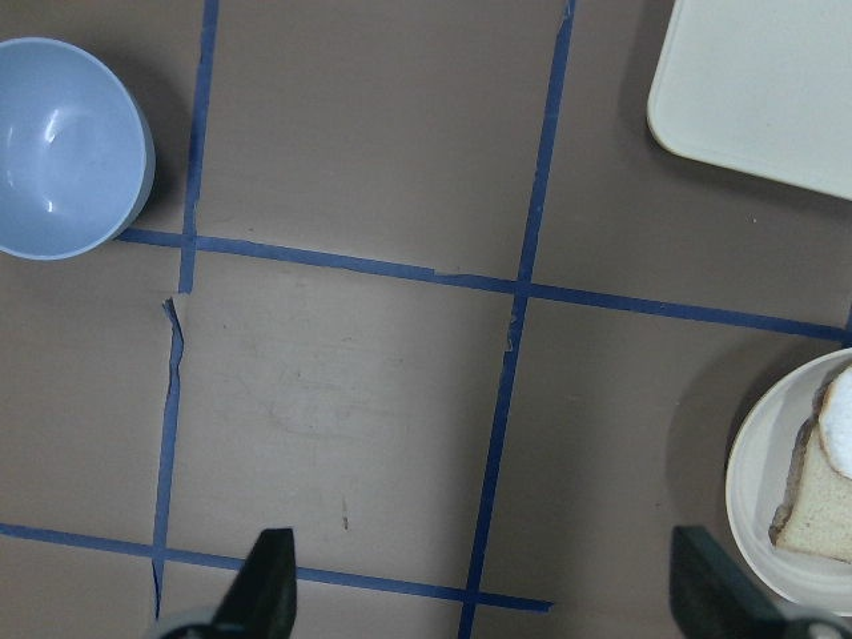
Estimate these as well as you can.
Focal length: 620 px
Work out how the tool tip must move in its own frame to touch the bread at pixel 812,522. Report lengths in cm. Right: 26.1 centimeters / down: 11.8 centimeters / forward: 27.2 centimeters.
